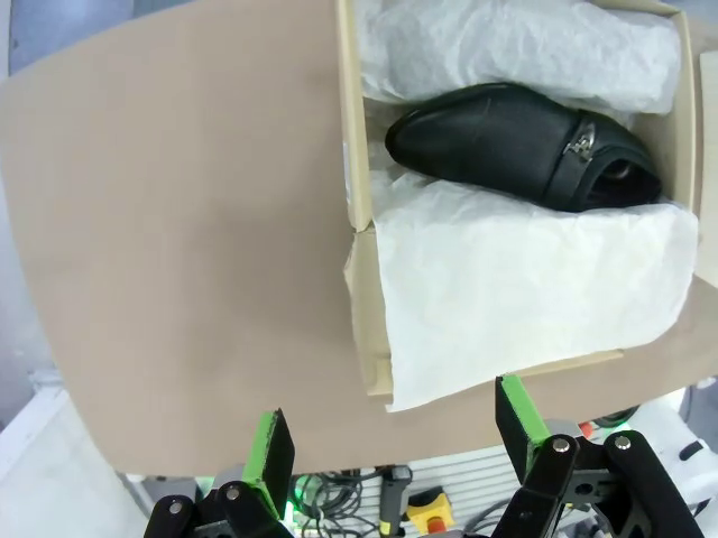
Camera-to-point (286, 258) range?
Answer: 42.0 centimetres.
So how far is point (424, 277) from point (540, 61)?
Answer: Roughly 20.0 centimetres.
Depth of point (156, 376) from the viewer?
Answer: About 46.5 centimetres from the camera.
